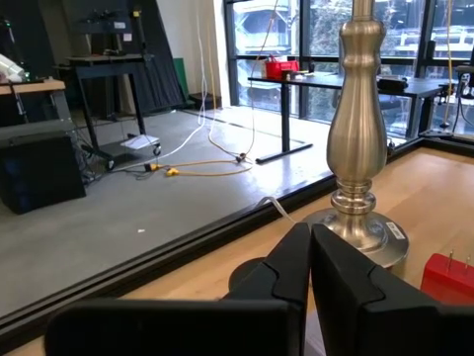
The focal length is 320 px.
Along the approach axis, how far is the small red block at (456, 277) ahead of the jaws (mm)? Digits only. 124
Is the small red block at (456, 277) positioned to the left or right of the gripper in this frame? right
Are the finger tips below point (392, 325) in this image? no
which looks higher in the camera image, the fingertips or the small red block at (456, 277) the fingertips
